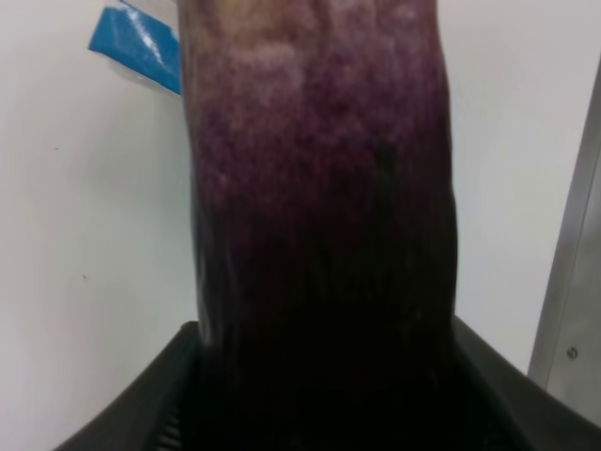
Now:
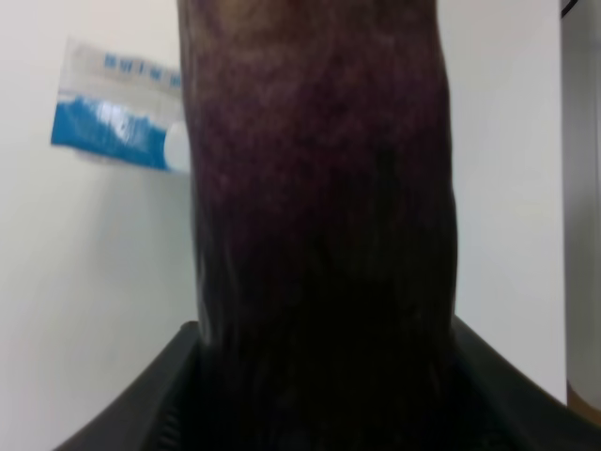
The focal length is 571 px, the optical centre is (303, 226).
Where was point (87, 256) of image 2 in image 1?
[81, 175]
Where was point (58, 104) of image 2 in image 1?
[105, 10]
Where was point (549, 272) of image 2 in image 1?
[526, 289]
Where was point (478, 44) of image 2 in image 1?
[513, 55]
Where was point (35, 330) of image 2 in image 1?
[11, 237]
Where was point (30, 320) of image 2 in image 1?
[8, 227]
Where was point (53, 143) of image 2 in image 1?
[90, 48]
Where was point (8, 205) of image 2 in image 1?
[10, 105]
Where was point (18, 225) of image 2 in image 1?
[16, 128]
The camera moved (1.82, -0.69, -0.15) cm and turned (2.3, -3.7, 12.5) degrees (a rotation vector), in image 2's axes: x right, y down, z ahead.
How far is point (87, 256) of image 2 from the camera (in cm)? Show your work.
Same point in image 1: (81, 175)
Lens distortion: small
With the camera's turn undone = (81, 175) rotated by (-2.3, 3.7, -12.5) degrees = (119, 243)
Shift in x = 119 − 87 = 32 px
Pixels from centre = 119 − 303 = -184 px
Depth = (focal length × move right − pixels from centre × move ahead) / shift = (571 × 1.82 − (-184) × (-0.15)) / 32 = (1039.22 − 27.6) / 32 = 1011.62 / 32 = 31.6 cm
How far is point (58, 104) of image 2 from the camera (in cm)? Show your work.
Same point in image 1: (105, 10)
Lens distortion: small
With the camera's turn undone = (105, 10) rotated by (-2.3, 3.7, -12.5) degrees = (110, 82)
Shift in x = 110 − 58 = 52 px
Pixels from centre = 110 − 303 = -193 px
Depth = (focal length × move right − pixels from centre × move ahead) / shift = (571 × 1.82 − (-193) × (-0.15)) / 52 = (1039.22 − 28.95) / 52 = 1010.27 / 52 = 19.4 cm
